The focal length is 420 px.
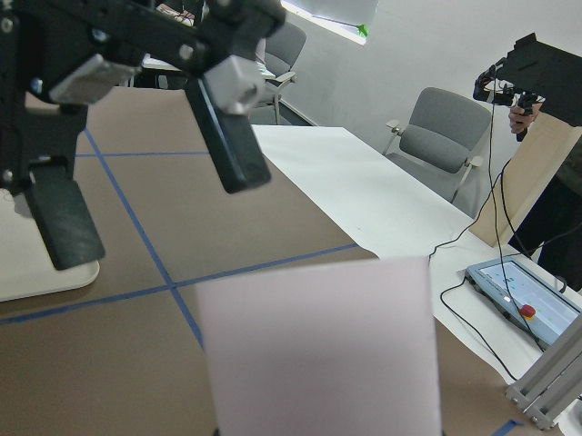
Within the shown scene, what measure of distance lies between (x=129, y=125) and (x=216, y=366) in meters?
1.01

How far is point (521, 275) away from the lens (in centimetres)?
110.8

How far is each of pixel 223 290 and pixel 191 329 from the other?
1.588ft

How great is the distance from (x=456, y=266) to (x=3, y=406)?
1.00 m

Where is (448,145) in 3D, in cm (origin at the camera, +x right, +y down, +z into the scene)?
(94.7, -42.9, 254.3)

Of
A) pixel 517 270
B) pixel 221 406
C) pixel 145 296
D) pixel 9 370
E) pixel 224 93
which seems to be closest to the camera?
pixel 221 406

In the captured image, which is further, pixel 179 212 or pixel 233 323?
pixel 179 212

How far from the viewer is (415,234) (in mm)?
1195

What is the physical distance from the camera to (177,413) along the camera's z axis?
1.537 feet

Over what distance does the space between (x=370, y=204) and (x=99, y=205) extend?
2.588ft

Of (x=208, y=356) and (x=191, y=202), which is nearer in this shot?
(x=208, y=356)

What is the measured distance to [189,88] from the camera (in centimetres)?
24.4

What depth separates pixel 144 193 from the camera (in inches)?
31.57

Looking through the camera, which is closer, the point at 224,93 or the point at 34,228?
the point at 224,93

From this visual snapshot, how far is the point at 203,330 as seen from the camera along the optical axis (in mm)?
124

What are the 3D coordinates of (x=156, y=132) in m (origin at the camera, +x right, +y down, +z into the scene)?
(-0.332, -0.208, 1.033)

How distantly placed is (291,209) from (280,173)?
0.515 ft

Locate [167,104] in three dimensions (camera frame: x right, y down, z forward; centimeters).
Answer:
(-35.5, -32.2, 120.1)

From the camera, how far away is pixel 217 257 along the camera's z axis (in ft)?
2.32

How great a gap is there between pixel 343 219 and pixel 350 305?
1.05 m

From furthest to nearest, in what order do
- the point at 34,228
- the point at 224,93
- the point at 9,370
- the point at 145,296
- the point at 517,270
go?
the point at 517,270 → the point at 34,228 → the point at 145,296 → the point at 9,370 → the point at 224,93

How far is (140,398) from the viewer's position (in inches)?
18.55

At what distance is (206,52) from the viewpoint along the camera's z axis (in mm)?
233
